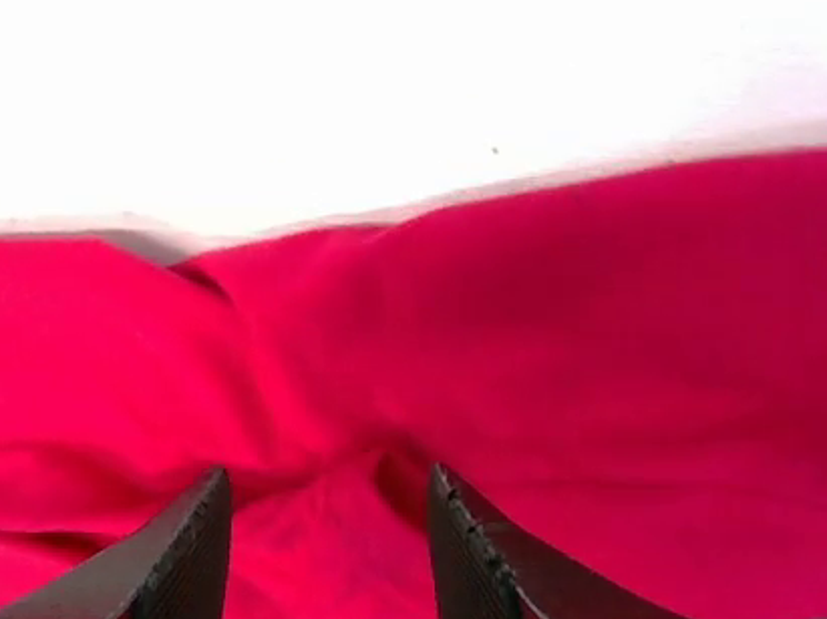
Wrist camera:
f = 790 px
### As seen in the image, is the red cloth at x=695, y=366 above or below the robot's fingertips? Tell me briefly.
In the image, the red cloth at x=695, y=366 is above the robot's fingertips.

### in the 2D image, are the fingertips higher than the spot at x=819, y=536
Yes.

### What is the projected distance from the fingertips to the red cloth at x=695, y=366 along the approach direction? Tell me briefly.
Looks like 2.2 cm.

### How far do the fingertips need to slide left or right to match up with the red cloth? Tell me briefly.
Best guess: 7.4 cm to the right.

